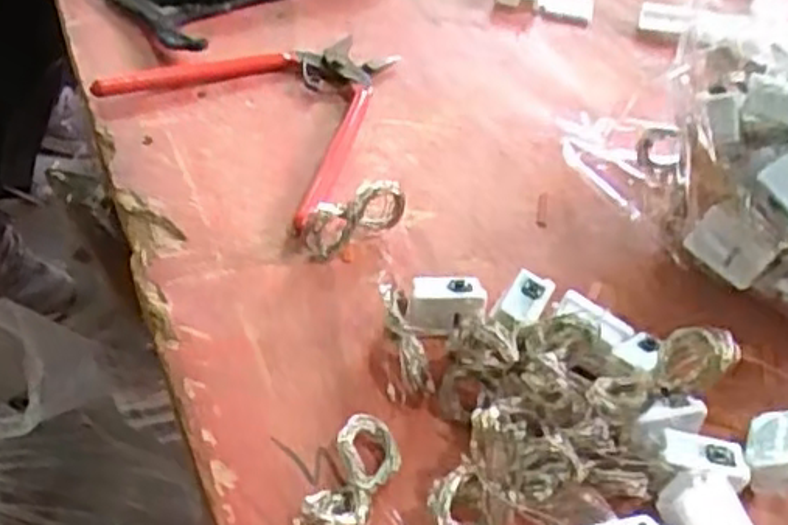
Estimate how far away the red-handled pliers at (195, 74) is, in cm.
43.7
